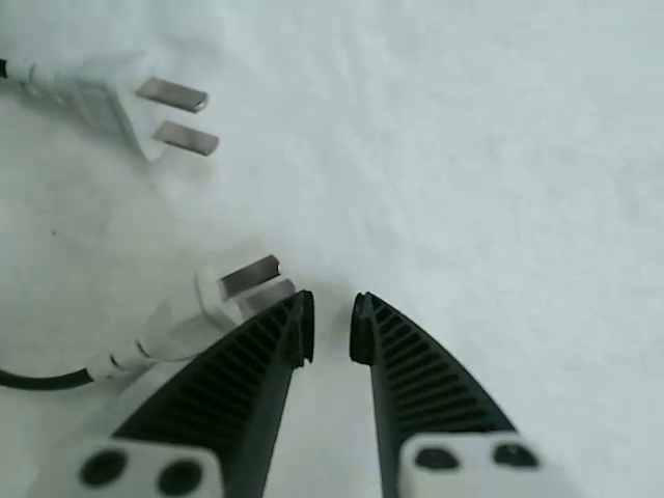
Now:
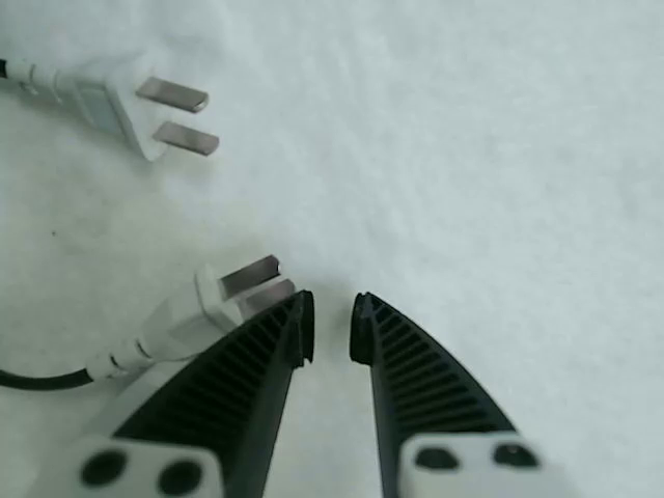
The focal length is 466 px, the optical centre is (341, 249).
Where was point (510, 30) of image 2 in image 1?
[512, 30]
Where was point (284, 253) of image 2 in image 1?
[285, 253]
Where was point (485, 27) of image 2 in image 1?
[486, 27]
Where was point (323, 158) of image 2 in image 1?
[323, 158]
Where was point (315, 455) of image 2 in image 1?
[315, 456]
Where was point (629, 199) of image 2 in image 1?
[629, 200]
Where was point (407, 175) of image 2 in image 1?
[407, 176]
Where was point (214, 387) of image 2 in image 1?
on the gripper
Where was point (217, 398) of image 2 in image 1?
on the gripper
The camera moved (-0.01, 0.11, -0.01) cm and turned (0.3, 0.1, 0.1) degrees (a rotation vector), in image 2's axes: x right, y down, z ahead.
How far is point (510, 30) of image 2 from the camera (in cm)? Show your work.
Same point in image 1: (512, 30)
Lens distortion: small
Without the rotation = (512, 30) rotated by (-0.3, -0.1, -0.1) degrees = (510, 33)
Shift in y = 33 - 30 = 3 px, too small to triangulate
Depth by eye: about 14.3 cm
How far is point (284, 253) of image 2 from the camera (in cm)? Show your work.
Same point in image 1: (285, 253)
Lens distortion: small
Without the rotation = (285, 253) rotated by (-0.3, -0.1, -0.1) degrees = (284, 256)
Shift in y = 256 - 253 = 3 px, too small to triangulate
Depth by eye: about 14.9 cm
